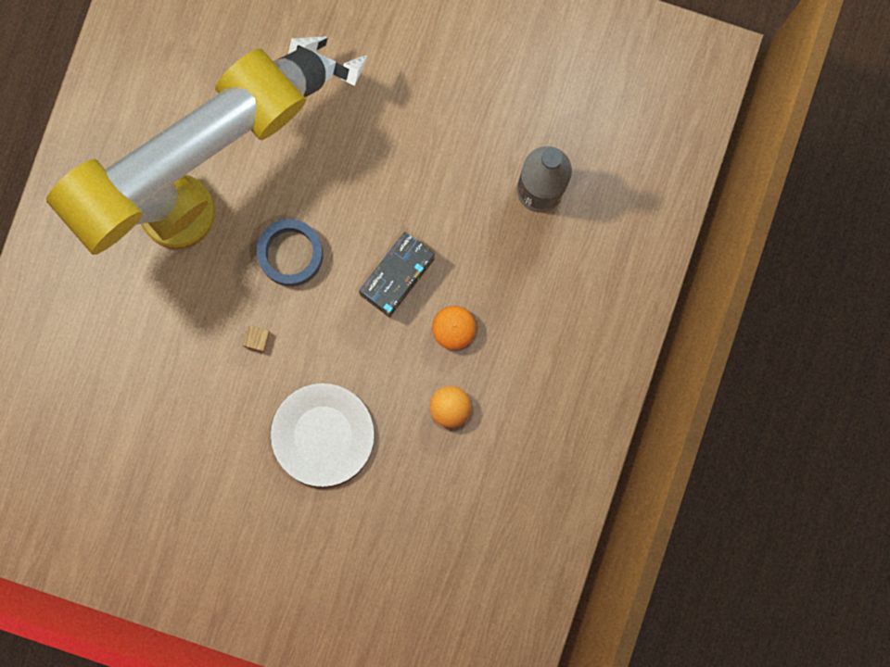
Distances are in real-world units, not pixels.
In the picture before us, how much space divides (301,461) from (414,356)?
249 mm

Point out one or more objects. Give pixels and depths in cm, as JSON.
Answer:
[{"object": "ball", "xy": [450, 406], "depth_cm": 311.8}, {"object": "block", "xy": [256, 338], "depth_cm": 315.7}]

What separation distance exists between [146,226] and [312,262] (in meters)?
0.276

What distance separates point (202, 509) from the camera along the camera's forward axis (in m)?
3.166

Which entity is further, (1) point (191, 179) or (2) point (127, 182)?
(1) point (191, 179)

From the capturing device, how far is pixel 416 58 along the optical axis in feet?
10.608

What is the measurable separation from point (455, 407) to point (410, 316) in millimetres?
180

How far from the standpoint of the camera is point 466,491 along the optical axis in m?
3.173

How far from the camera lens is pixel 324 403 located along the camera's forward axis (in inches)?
125.06

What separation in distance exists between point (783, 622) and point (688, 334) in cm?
106.2

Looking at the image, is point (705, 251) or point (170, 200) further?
point (705, 251)

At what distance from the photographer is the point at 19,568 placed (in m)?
3.155

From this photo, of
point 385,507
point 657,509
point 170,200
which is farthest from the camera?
point 385,507

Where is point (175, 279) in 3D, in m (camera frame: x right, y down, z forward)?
(-0.437, -0.088, 3.197)

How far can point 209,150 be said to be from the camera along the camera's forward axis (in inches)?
111.59

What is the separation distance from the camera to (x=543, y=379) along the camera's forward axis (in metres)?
3.190

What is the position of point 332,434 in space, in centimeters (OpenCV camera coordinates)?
(-18.1, 16.3, 317.5)

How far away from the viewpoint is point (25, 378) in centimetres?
318.1
